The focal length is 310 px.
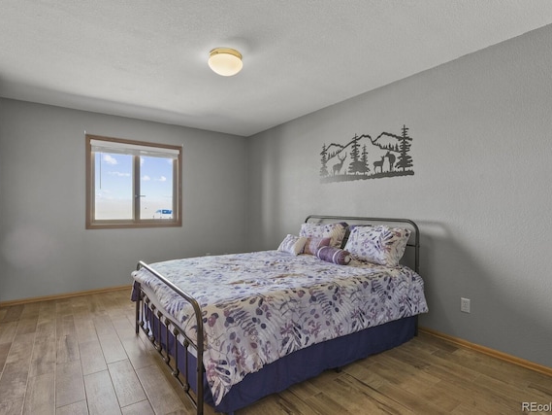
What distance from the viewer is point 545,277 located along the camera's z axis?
2.26 metres

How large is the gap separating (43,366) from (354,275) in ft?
8.13

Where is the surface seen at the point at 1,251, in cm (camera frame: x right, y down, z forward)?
(-323, 52, 360)

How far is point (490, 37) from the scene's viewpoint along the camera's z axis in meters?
2.39

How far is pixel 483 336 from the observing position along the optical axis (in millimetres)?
2577

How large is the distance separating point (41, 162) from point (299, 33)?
140 inches

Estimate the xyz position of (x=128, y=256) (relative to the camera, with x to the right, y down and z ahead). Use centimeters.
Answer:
(-214, 70, 443)

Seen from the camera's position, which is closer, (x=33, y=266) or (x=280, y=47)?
(x=280, y=47)

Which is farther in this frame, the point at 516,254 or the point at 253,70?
the point at 253,70

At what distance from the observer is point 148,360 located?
2401 mm

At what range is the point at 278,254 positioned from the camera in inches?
140

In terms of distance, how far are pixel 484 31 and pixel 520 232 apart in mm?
1546

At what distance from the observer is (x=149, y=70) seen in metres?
2.91

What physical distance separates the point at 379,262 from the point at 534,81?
72.1 inches

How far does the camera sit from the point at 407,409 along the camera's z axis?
184 centimetres

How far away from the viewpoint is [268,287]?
2152 millimetres

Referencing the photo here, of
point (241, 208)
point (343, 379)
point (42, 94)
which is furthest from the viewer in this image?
point (241, 208)

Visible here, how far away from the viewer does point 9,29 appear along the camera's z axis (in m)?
2.27

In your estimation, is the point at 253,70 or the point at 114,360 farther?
the point at 253,70

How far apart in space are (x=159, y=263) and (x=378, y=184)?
95.6 inches

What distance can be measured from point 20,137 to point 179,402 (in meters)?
3.73

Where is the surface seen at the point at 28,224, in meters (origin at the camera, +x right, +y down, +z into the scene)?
(-3.04, 0.22, 3.76)

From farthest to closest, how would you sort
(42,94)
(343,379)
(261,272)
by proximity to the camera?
(42,94), (261,272), (343,379)
